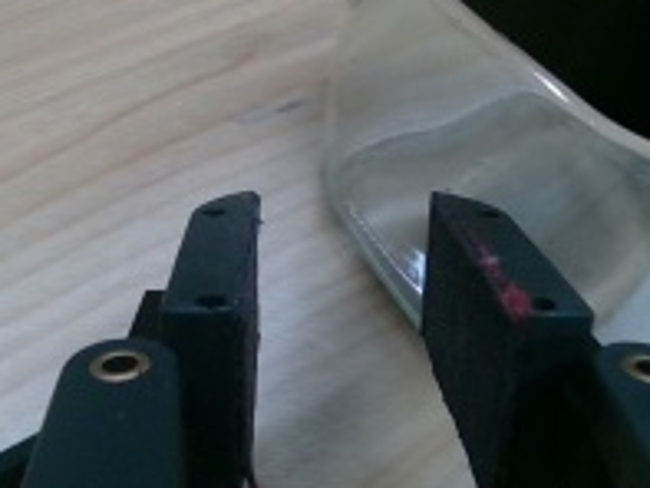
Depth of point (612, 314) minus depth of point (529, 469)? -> 0.065 metres.
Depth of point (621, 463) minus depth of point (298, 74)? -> -0.114 metres.
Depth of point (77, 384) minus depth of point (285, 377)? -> -0.062 metres.
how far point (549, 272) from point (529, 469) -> 0.022 metres.
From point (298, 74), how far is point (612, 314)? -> 0.091 metres.
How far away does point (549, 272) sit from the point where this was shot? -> 0.083 metres.
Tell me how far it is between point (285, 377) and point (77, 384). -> 0.065 metres.
